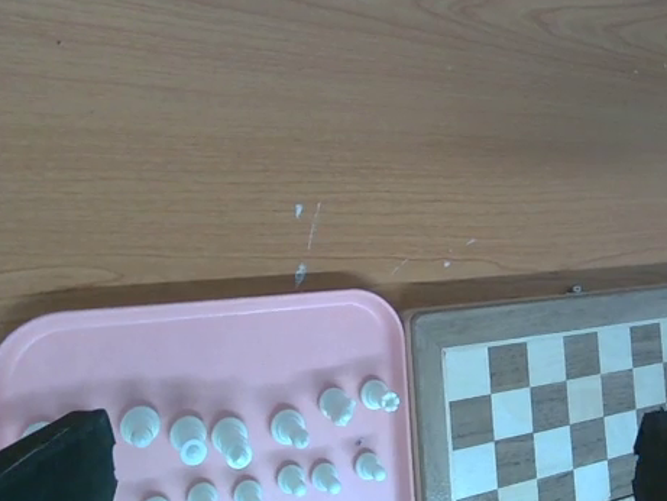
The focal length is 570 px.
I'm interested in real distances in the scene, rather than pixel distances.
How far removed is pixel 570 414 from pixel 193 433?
0.244 m

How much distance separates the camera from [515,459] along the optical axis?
1.172 feet

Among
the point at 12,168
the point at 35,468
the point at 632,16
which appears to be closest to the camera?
the point at 35,468

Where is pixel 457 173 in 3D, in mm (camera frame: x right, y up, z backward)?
(85, 53, -380)

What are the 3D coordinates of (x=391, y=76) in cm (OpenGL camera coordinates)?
(3.8, 11.4, -36.7)

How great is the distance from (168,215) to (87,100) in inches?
2.88

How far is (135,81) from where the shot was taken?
316 mm

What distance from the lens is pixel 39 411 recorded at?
291mm

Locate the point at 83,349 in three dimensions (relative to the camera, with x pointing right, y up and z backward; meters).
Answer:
(-0.128, -0.051, -0.299)

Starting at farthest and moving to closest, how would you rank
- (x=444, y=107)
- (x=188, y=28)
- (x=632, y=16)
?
(x=632, y=16)
(x=444, y=107)
(x=188, y=28)

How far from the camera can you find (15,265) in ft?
0.964

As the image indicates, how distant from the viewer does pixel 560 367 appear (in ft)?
1.220

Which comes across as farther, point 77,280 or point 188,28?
point 188,28

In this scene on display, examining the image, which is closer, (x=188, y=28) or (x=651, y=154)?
(x=188, y=28)

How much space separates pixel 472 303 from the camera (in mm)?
363

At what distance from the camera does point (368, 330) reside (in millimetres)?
351

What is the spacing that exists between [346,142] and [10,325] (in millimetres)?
209

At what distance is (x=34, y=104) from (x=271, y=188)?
13.0 centimetres

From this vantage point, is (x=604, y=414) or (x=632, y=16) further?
(x=632, y=16)

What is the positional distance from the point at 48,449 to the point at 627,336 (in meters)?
0.401

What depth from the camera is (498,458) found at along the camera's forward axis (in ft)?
1.158

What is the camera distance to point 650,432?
0.087 meters

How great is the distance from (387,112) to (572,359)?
0.208 metres
